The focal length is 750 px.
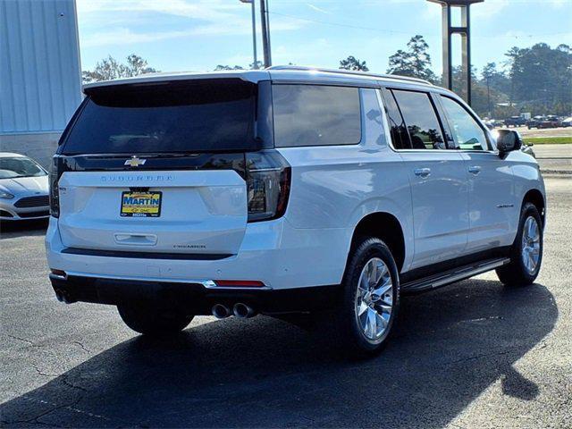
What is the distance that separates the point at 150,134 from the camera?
4.88 metres

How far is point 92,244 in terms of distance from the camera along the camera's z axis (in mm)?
4988

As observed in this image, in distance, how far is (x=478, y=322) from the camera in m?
6.23

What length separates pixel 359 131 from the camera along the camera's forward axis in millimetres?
5348

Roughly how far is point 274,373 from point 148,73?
2266mm

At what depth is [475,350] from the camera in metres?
5.38

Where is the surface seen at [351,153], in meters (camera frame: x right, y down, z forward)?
(0.45, -0.42, 5.13)

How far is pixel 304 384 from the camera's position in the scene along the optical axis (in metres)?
4.72

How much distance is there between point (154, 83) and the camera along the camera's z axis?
16.2 feet

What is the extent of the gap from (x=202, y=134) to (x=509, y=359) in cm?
258

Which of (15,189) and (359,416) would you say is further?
(15,189)

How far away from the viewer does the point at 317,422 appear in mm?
4102

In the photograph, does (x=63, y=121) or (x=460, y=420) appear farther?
(x=63, y=121)

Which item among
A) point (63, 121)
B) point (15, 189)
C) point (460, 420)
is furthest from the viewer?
point (63, 121)

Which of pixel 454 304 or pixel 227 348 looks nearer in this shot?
pixel 227 348

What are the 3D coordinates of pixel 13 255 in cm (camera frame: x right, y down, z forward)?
(-392, 59, 1083)

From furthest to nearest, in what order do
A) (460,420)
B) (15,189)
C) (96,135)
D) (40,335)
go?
(15,189) > (40,335) > (96,135) > (460,420)

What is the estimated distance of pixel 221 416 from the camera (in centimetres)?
424

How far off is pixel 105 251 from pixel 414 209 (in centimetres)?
231

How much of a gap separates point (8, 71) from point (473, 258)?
825 inches

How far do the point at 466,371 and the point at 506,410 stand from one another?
0.69m

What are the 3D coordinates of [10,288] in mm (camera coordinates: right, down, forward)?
(-3017, 807, 8219)

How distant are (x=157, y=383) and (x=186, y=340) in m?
1.07
